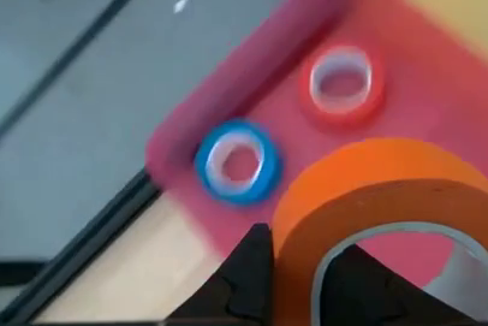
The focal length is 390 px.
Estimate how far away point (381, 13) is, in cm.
26.5
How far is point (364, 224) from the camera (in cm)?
8.0
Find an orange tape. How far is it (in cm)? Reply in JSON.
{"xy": [387, 182], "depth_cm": 7.5}
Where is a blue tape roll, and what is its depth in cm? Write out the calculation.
Position in the image: (238, 134)
Opposite edges: (209, 134), (268, 193)
Size in pixels = √((268 − 209)² + (193 − 134)²) = 83 px
Real size ≈ 6.4 cm
Depth = focal length × real size ÷ size in pixels = 390 × 6.4 ÷ 83 = 30.1 cm
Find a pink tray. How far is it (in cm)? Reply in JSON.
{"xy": [459, 106], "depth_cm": 26.3}
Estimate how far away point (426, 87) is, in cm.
27.2
